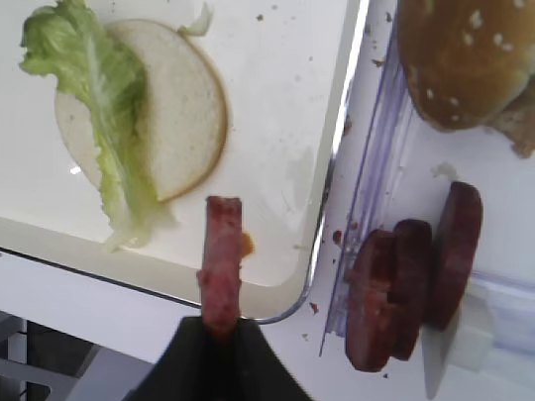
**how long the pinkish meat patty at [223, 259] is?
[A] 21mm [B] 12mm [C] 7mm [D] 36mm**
D

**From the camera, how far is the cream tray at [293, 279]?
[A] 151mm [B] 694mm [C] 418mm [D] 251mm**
D

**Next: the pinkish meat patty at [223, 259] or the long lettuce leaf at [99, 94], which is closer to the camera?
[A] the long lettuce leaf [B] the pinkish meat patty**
B

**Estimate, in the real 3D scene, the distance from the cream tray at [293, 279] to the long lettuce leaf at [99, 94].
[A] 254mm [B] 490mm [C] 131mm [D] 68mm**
C

